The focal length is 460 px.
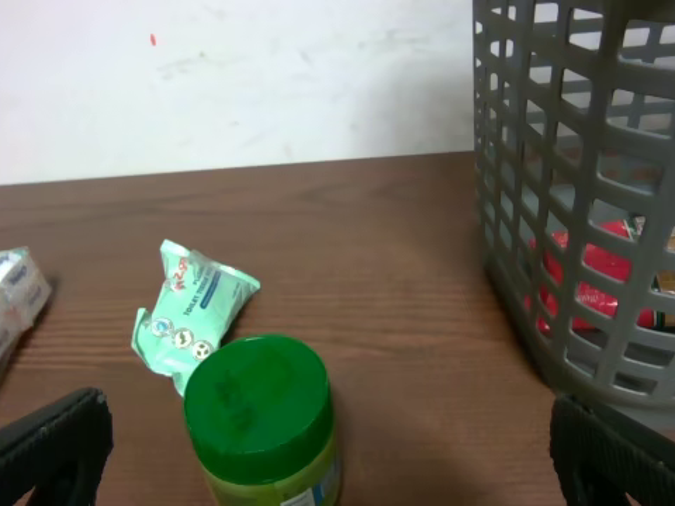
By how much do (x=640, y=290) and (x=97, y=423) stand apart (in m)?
0.209

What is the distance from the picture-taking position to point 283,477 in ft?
0.615

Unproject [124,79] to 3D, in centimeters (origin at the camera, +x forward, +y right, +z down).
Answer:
(55.3, -26.3, -21.4)

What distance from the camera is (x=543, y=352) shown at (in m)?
0.280

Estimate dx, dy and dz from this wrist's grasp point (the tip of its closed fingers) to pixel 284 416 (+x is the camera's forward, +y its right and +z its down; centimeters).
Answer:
(9.8, -1.9, 3.6)

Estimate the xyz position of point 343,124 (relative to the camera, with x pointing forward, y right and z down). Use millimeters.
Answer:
(591, 8, -166)

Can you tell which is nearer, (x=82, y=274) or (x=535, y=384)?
(x=535, y=384)

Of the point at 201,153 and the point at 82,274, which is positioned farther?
the point at 201,153

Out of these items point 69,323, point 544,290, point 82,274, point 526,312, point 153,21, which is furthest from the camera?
point 153,21

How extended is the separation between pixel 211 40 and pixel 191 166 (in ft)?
0.549

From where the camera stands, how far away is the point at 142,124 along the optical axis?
0.586 metres

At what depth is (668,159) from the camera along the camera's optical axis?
0.162 meters

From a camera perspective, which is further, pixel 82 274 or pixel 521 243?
pixel 82 274

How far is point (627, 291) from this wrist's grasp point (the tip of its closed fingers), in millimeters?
169

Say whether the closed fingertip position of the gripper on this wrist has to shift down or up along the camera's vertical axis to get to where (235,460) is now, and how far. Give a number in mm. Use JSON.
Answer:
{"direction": "down", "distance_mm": 49}

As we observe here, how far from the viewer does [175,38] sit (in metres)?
0.529

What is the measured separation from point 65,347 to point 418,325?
27.5 cm

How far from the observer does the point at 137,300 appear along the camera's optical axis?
15.57 inches

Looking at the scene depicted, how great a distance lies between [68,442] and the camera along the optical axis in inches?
3.23

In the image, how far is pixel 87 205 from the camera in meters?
0.554

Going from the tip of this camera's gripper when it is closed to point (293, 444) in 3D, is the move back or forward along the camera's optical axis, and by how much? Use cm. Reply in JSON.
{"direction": "forward", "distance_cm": 8.9}

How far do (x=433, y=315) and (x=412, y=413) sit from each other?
93 millimetres

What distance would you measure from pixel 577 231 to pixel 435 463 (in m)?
0.147

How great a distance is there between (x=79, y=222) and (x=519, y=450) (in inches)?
19.78

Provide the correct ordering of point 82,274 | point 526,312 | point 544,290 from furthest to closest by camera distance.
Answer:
point 82,274 > point 526,312 > point 544,290

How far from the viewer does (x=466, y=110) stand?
1.914ft

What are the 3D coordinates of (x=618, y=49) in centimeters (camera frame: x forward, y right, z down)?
(15.9, 9.7, -7.0)
